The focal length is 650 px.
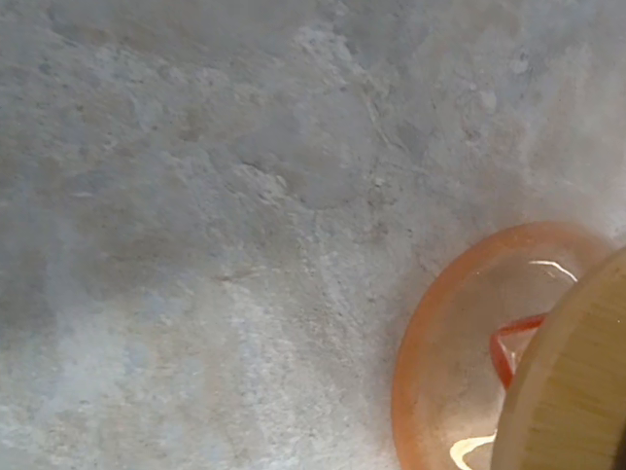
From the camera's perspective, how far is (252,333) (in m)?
0.203

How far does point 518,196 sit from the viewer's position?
214 mm

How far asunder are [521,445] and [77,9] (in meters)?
0.155

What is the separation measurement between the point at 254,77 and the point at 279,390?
8.4 cm

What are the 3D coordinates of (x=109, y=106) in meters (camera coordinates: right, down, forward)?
(-0.048, -0.030, 0.200)

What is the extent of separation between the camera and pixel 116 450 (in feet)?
0.652

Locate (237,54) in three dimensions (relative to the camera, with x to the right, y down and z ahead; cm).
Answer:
(-1.7, -4.6, 20.4)

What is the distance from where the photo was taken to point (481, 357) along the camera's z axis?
20.6 centimetres

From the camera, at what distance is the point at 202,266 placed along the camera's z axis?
0.202 metres

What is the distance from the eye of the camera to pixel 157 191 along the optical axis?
0.201 m

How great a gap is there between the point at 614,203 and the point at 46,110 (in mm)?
170

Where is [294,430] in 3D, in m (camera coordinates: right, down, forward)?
(-0.004, 0.055, 0.204)

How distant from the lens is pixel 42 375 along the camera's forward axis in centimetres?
19.7

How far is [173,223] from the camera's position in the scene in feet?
0.661

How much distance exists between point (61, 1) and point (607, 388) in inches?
6.42

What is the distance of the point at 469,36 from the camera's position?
212mm

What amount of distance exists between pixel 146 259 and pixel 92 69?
0.047m

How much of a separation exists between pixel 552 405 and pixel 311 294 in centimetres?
10.5
